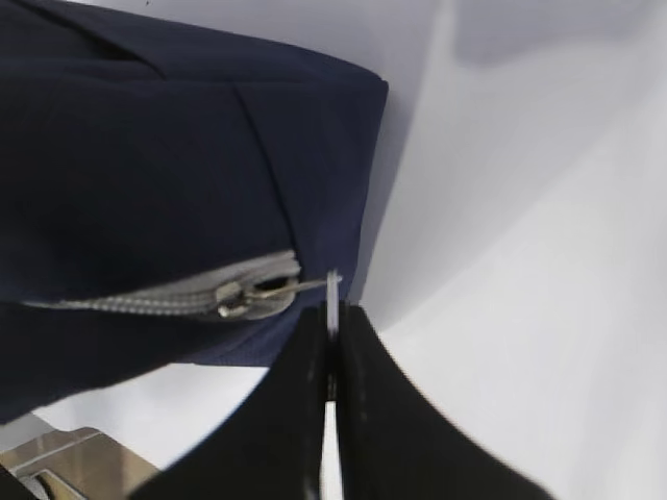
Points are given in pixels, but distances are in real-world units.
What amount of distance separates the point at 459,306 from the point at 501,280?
0.89 inches

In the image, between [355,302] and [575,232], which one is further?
[355,302]

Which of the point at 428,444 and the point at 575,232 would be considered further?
the point at 575,232

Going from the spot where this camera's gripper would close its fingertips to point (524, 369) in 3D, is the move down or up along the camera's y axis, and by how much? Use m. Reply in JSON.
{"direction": "down", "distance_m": 0.031}

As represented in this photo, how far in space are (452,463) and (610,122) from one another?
161 mm

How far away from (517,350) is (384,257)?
0.228ft

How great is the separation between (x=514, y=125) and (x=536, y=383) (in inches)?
4.12

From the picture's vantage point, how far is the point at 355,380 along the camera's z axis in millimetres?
85

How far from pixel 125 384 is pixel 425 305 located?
0.750 feet

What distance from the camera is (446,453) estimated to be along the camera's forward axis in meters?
0.065

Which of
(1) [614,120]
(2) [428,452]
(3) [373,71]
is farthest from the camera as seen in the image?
(3) [373,71]

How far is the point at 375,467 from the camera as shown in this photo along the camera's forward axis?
0.062 m

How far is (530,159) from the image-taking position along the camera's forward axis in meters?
0.199

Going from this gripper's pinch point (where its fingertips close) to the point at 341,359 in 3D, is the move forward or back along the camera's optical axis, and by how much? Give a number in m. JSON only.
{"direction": "back", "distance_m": 0.027}

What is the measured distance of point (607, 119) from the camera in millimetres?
184

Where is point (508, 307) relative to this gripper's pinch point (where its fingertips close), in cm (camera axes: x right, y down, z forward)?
(7.2, 0.6, 9.0)

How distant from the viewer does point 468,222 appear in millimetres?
215

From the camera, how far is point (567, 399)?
0.670 ft

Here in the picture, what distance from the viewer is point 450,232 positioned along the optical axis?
8.67 inches

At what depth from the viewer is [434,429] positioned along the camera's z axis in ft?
0.233

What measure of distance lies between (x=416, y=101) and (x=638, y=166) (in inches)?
3.46

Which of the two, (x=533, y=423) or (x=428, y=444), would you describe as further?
(x=533, y=423)

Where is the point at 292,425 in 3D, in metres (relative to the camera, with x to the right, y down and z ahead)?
(-0.006, 0.027, 0.072)

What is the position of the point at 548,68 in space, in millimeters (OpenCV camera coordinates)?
(79, -60, 191)

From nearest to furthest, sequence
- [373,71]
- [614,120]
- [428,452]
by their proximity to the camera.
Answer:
[428,452] → [614,120] → [373,71]

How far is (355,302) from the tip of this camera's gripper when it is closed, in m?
0.130

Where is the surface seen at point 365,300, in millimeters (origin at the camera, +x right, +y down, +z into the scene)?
(14, 34, 248)
